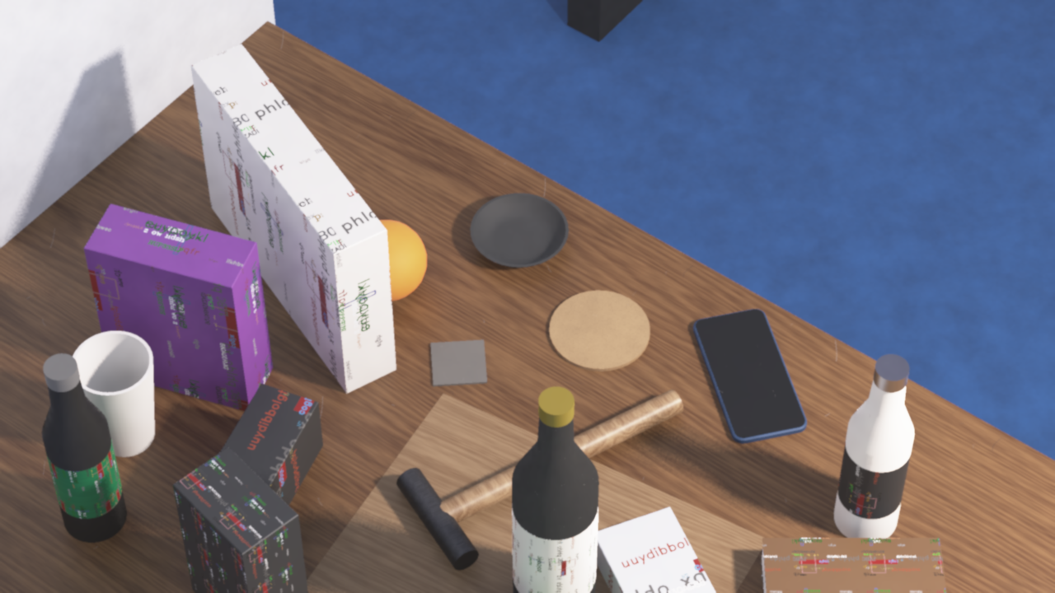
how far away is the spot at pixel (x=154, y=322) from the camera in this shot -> roughly 2.41 metres
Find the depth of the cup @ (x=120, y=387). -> roughly 2.44 metres
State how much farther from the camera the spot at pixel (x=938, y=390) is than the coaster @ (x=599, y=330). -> roughly 0.85 metres
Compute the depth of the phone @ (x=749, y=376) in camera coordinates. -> roughly 2.49 metres
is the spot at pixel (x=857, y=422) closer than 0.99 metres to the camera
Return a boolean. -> false
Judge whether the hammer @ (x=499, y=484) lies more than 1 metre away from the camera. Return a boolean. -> true
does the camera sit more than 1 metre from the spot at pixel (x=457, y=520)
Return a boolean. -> true
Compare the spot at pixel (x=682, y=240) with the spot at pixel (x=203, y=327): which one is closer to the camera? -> the spot at pixel (x=203, y=327)
